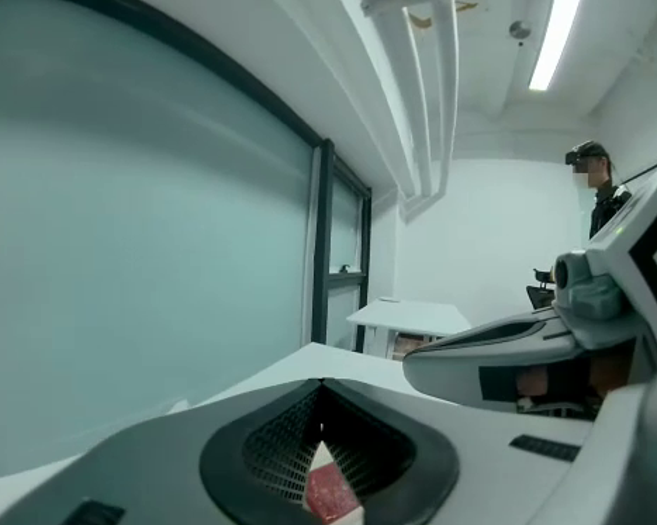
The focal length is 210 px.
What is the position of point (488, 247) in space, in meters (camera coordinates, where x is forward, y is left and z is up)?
(2.332, -2.014, 0.222)

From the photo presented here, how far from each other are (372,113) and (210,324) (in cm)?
148.0

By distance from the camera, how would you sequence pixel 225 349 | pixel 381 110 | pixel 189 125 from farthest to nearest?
pixel 381 110 → pixel 225 349 → pixel 189 125

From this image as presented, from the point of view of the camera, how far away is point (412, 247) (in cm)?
275.7

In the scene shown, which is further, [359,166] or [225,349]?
[359,166]

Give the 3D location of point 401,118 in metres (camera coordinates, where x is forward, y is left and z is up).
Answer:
(1.413, -0.552, 1.087)

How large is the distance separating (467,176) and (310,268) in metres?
2.581

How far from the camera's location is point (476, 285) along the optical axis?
2.384m

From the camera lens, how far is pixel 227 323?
2.435 feet

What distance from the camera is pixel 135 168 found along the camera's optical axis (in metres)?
0.429

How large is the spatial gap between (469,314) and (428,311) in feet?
5.681

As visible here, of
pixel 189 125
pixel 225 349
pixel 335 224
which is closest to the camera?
pixel 189 125

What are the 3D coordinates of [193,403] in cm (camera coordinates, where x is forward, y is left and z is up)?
(58.1, 48.1, -49.7)

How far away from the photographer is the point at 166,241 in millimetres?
533

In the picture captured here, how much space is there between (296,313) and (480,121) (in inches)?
136.04

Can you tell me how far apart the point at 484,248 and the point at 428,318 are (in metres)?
2.012

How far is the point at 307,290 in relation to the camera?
1237 mm

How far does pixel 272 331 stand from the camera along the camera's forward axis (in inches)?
38.64

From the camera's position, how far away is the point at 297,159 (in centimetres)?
110.7

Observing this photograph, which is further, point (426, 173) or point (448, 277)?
point (448, 277)

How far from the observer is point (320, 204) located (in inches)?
48.45

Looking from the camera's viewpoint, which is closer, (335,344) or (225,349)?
(225,349)

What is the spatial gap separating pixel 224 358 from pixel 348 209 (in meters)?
1.439
